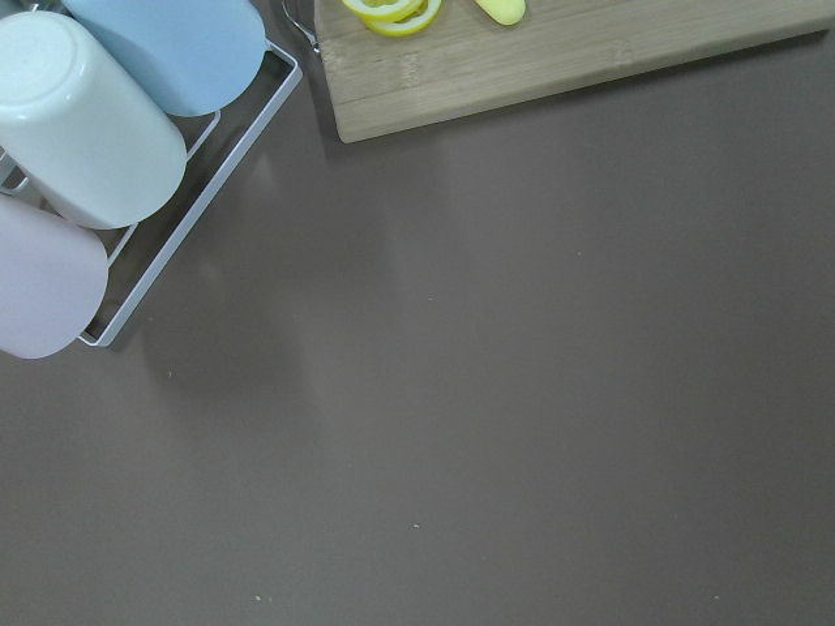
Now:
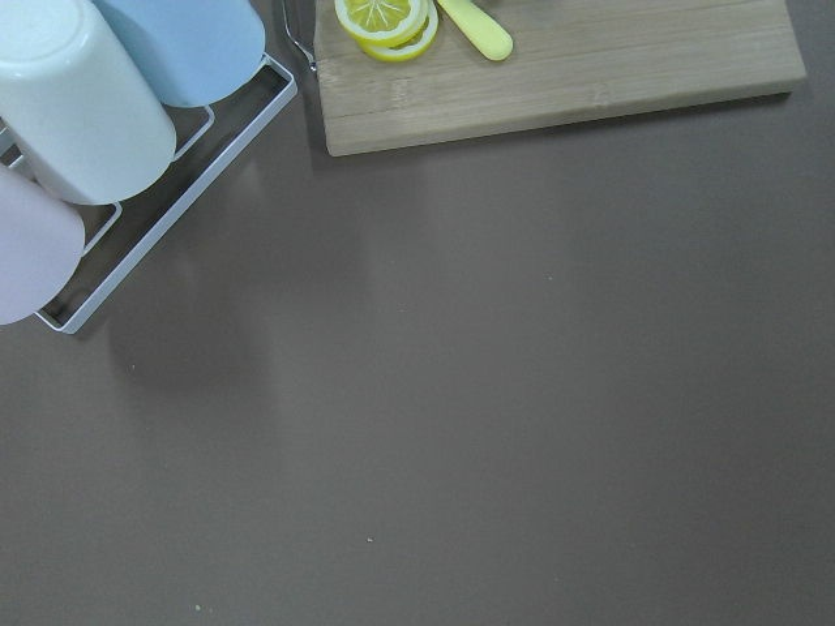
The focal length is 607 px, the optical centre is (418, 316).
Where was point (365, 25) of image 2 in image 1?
[367, 0]
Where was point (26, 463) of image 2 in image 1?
[80, 474]
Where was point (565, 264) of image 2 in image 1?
[593, 237]
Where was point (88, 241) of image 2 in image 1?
[110, 254]
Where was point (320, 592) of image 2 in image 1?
[372, 577]
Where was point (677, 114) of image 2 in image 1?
[705, 64]
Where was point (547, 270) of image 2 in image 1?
[575, 245]
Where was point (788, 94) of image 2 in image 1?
[826, 31]
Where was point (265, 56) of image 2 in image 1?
[266, 43]
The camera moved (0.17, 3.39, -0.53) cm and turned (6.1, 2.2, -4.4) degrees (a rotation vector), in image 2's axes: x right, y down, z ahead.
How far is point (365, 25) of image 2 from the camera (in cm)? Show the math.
Same point in image 1: (367, 0)
Lens distortion: small
With the camera's turn undone = (367, 0) rotated by (-6.1, -2.2, 4.4) degrees = (367, 74)
Disparity in y = 74 - 25 = 49 px
Pixels from centre = 74 - 316 = -242 px
Depth = (focal length * move down - pixels from centre * move ahead) / disparity = (607 * 3.39 - (-242) * (-0.53)) / 49 = (2057.73 - 128.26) / 49 = 1929.47 / 49 = 39.4 cm
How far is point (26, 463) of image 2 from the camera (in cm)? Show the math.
Same point in image 1: (80, 474)
Lens distortion: small
With the camera's turn undone = (80, 474) rotated by (-6.1, -2.2, 4.4) degrees = (23, 521)
Disparity in y = 521 - 463 = 58 px
Pixels from centre = 521 - 316 = 205 px
Depth = (focal length * move down - pixels from centre * move ahead) / disparity = (607 * 3.39 - 205 * (-0.53)) / 58 = (2057.73 - (-108.65)) / 58 = 2166.38 / 58 = 37.4 cm
